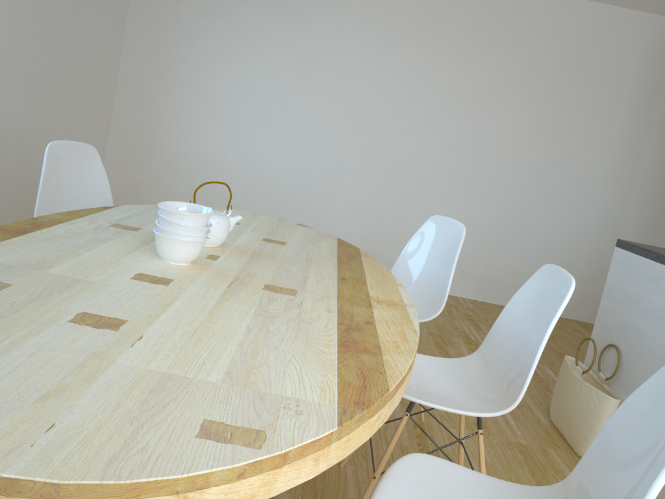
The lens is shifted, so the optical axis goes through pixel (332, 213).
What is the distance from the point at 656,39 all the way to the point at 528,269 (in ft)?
7.29

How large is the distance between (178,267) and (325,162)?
352 centimetres

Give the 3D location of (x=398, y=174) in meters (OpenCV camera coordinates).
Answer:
(0.58, -0.34, 5.01)

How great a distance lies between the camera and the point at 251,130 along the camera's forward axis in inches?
196

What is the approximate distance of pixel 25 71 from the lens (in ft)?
11.5

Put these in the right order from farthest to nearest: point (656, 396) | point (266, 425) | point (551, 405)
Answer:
point (551, 405)
point (656, 396)
point (266, 425)

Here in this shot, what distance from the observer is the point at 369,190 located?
5.03 metres

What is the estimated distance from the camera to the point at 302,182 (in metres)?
5.03

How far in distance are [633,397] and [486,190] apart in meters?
3.99

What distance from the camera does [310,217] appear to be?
5.07 m

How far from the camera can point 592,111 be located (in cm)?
493

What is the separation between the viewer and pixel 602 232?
16.6 ft

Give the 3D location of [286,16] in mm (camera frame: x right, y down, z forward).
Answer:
(-387, -1660, 4854)

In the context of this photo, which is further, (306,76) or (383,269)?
(306,76)

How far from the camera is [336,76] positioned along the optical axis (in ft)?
16.1

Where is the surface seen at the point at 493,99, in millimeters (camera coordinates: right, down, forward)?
(1383, -977, 4924)

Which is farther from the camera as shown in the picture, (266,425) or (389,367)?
(389,367)

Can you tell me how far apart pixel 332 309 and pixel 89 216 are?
100cm

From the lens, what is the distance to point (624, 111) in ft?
16.2

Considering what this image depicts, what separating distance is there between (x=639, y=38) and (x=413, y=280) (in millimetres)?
3559

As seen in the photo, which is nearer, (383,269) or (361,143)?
(383,269)

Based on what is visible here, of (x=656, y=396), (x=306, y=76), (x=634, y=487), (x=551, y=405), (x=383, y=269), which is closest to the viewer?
(x=634, y=487)

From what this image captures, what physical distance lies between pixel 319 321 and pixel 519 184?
4.06m
